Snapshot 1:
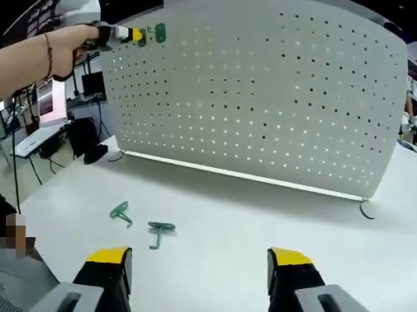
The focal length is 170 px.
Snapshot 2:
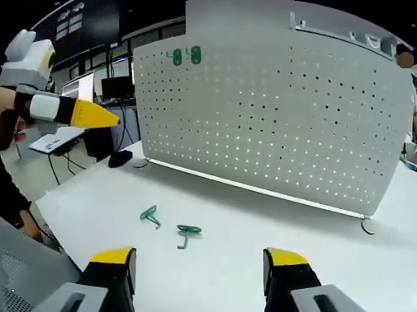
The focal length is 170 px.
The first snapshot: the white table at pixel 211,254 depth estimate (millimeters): 220
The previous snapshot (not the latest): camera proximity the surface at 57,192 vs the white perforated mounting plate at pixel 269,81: white perforated mounting plate at pixel 269,81
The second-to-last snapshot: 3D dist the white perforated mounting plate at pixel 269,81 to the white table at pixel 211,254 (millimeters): 290
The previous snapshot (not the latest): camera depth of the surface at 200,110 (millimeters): 344
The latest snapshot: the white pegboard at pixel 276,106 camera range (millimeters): 321
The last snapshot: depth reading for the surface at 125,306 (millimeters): 55
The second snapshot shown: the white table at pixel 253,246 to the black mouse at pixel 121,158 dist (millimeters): 508
